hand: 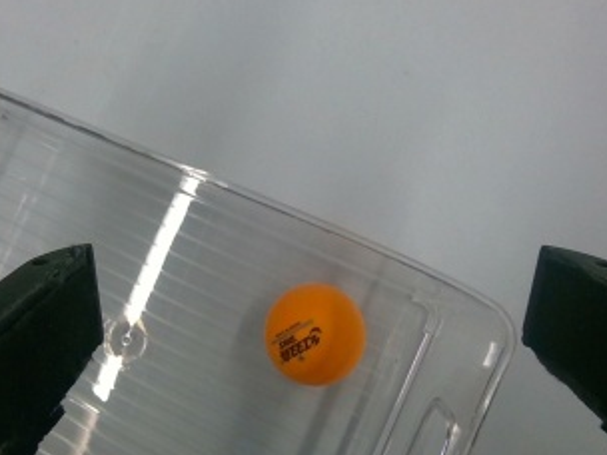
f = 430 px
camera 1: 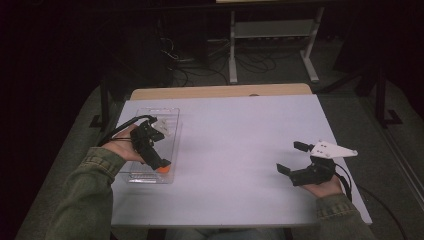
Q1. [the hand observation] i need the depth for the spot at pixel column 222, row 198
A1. 21.2 cm.

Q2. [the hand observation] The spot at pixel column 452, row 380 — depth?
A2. 20.0 cm.

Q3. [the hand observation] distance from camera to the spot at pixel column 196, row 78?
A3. 21.8 cm.

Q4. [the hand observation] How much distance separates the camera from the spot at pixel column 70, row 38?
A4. 22.4 cm.

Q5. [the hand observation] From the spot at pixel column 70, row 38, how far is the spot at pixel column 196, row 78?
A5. 7.5 cm.

